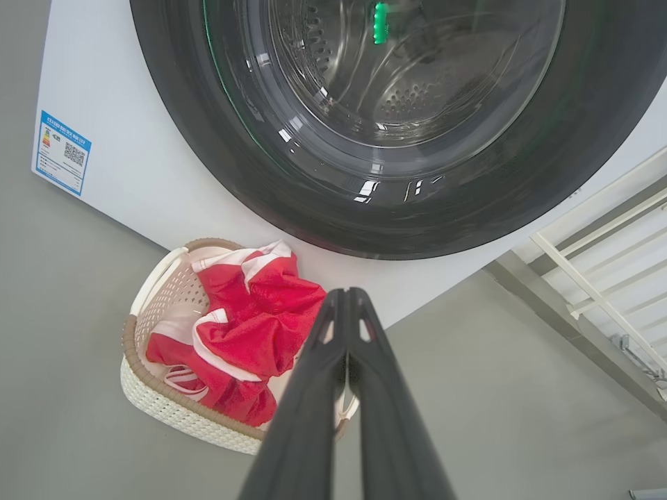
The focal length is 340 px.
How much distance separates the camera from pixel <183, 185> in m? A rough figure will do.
0.47
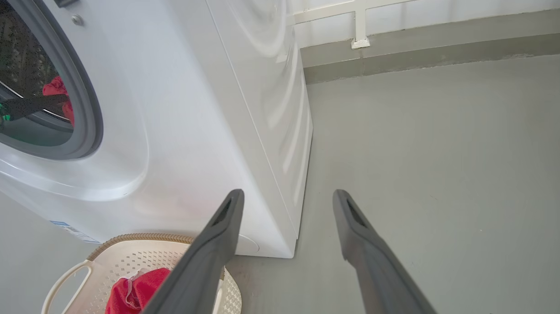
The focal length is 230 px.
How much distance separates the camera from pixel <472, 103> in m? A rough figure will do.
0.64
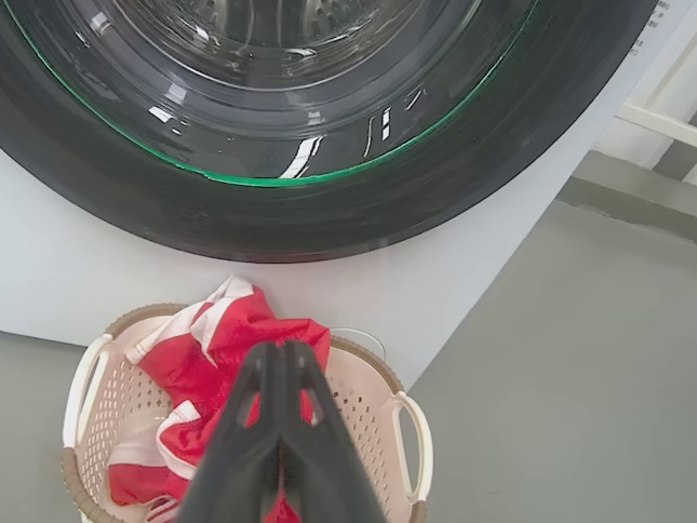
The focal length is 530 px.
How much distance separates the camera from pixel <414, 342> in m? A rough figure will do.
0.59
